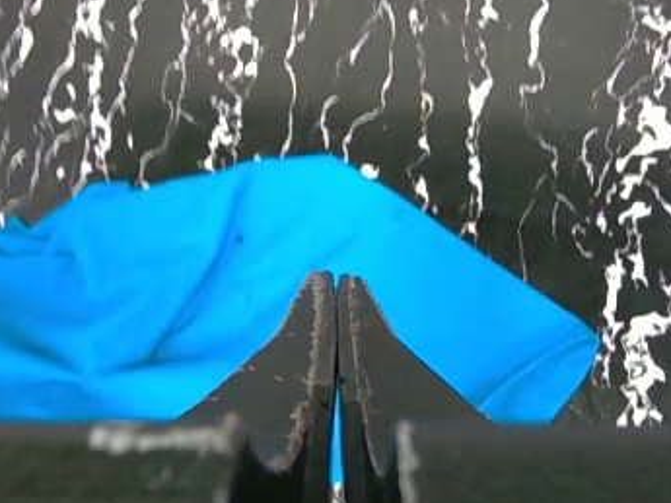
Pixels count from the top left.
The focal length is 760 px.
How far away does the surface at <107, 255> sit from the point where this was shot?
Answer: about 52.6 centimetres
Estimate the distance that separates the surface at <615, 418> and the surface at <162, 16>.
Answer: about 44.8 centimetres
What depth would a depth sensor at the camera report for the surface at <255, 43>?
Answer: about 58.5 centimetres
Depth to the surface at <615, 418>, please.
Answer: about 49.3 centimetres
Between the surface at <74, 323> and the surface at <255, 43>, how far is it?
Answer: about 24.8 centimetres
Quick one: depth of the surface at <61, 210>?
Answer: about 55.3 centimetres
